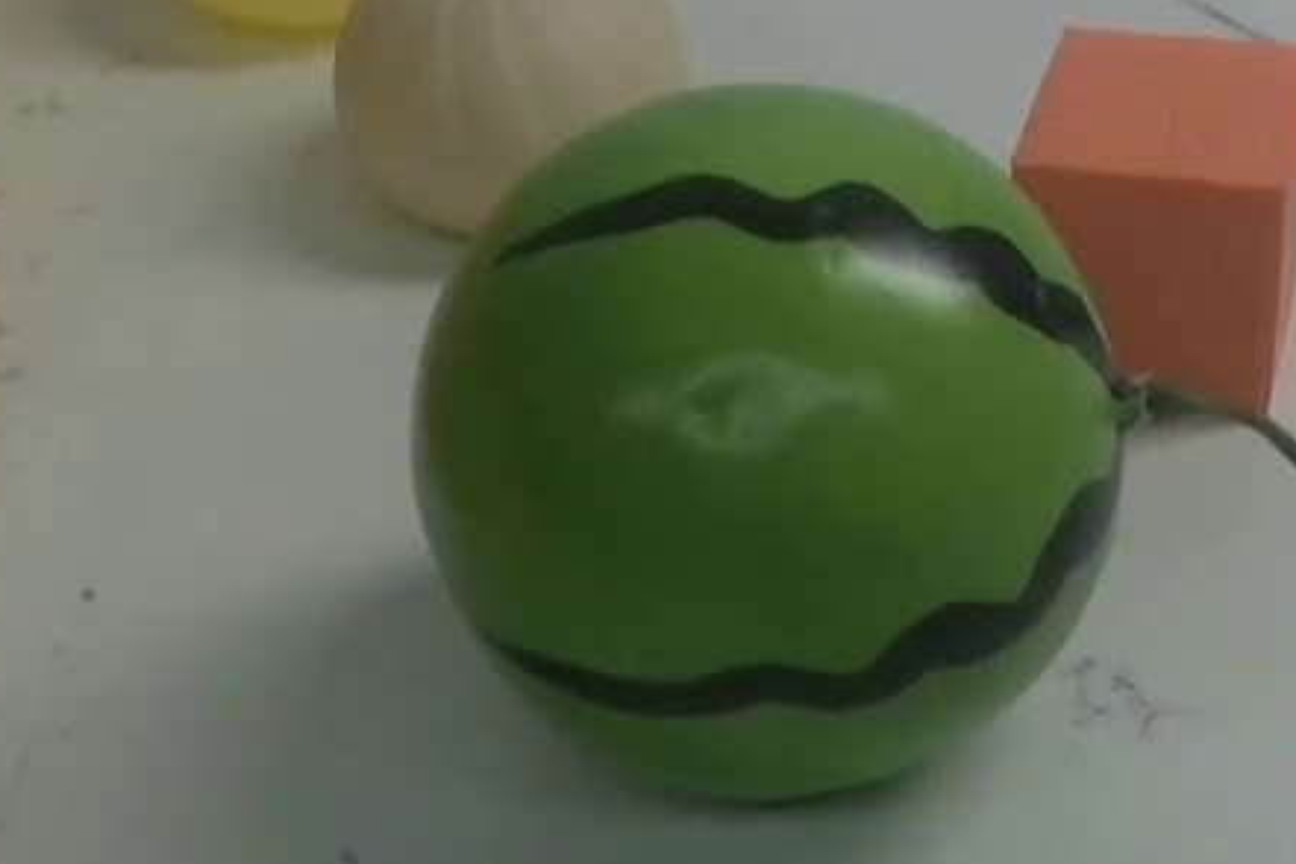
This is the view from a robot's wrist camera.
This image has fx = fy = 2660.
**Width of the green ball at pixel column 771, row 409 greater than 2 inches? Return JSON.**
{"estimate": true}

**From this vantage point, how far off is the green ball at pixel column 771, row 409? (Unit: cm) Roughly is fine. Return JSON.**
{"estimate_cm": 25}

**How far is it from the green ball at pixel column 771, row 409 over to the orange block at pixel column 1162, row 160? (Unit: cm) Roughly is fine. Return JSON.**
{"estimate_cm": 9}

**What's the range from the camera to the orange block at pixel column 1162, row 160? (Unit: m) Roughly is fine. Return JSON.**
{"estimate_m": 0.32}

